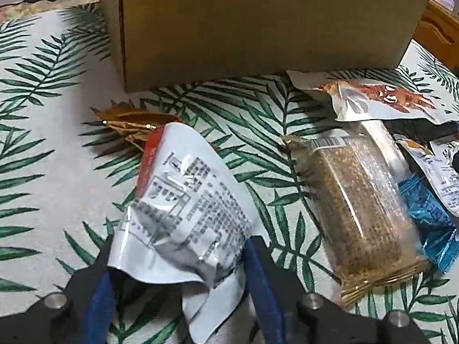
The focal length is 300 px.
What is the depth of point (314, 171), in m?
0.158
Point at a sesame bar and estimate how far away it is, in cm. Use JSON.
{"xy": [362, 203], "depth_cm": 13.4}
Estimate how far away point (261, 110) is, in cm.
20.2
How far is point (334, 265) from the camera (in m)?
0.133
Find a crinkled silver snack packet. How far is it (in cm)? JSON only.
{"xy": [186, 203], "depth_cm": 11.1}
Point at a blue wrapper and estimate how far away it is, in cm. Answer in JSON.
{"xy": [431, 222], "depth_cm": 13.2}
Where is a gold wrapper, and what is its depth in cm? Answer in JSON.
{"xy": [127, 124], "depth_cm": 15.8}
